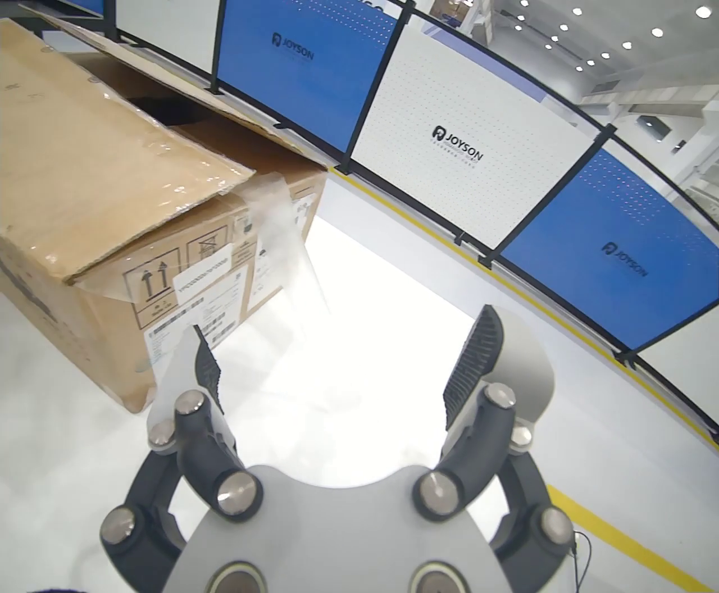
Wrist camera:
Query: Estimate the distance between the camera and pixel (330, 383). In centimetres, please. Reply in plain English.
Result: From the look of it, pixel (330, 383) is 30.5 cm from the camera.
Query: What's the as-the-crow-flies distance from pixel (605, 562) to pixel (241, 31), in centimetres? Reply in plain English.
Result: The 3D distance between pixel (605, 562) and pixel (241, 31) comes to 398.4 cm.
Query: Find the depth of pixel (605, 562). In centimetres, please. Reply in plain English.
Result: Measured from the camera, pixel (605, 562) is 100.0 cm away.
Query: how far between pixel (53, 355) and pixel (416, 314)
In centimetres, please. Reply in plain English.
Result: Pixel (416, 314) lies at a distance from pixel (53, 355) of about 42.0 cm.
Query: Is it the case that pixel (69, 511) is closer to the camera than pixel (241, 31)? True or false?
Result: true
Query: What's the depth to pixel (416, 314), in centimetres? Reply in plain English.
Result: Relative to the camera, pixel (416, 314) sits at a depth of 43.5 cm.
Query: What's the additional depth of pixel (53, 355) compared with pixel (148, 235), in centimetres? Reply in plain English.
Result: The depth offset of pixel (53, 355) relative to pixel (148, 235) is 7.9 cm.
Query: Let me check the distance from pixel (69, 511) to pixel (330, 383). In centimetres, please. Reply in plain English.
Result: The vector from pixel (69, 511) to pixel (330, 383) has a length of 22.3 cm.
